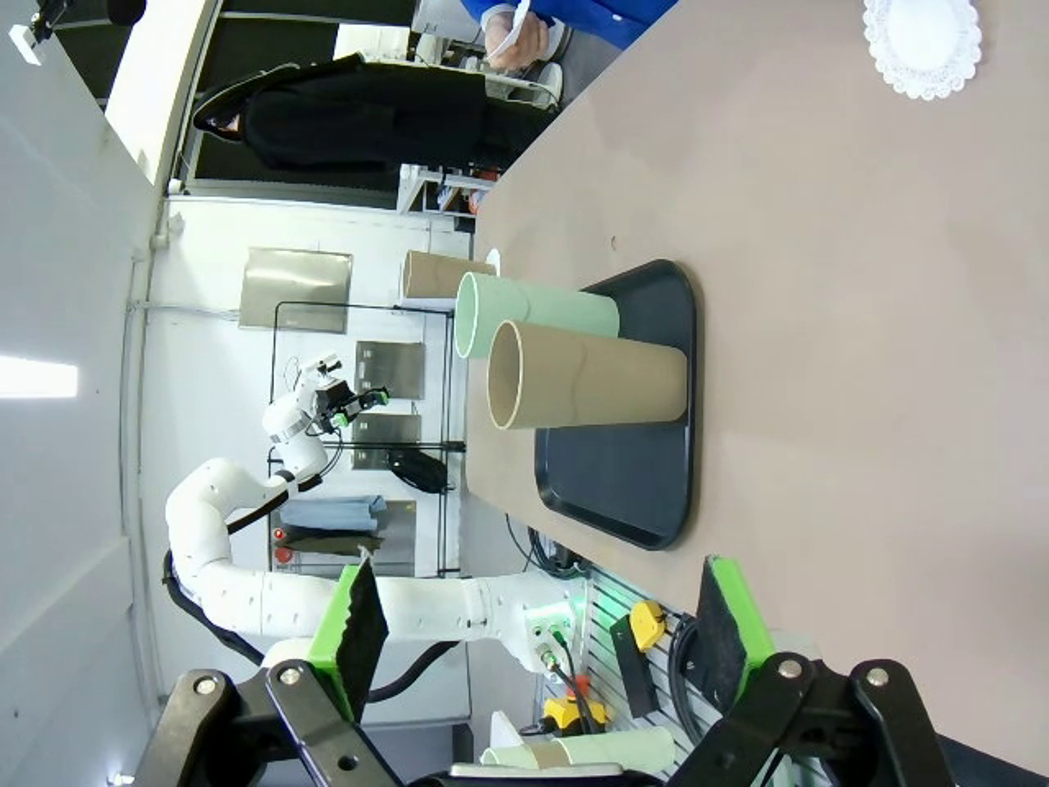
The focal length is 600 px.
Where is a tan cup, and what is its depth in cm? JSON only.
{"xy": [551, 376], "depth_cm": 43.2}
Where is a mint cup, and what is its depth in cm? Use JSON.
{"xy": [489, 302], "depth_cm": 54.5}
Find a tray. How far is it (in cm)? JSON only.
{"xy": [620, 479], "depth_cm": 60.2}
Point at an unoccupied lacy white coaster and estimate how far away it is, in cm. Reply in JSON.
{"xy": [923, 40], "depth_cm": 25.0}
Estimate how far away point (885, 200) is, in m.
0.300
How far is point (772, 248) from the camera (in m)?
0.400
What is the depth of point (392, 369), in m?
4.245
